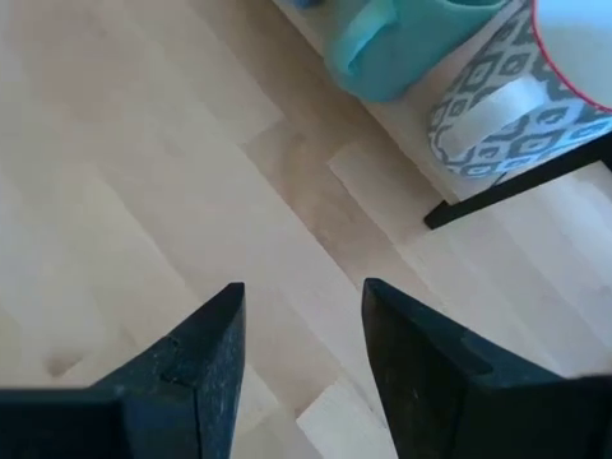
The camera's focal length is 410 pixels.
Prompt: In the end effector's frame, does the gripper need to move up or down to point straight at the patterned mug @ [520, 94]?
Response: up

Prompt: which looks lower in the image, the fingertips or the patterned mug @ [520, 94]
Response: the fingertips

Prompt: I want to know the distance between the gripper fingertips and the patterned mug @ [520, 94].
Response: 17 centimetres

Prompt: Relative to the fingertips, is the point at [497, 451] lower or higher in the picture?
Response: lower

